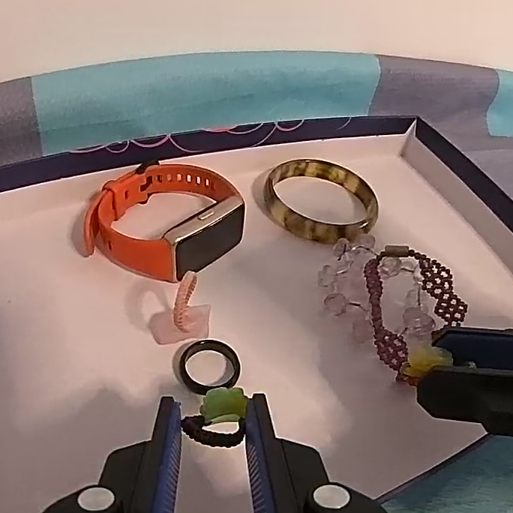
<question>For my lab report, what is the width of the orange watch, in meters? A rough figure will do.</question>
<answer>~0.07 m</answer>
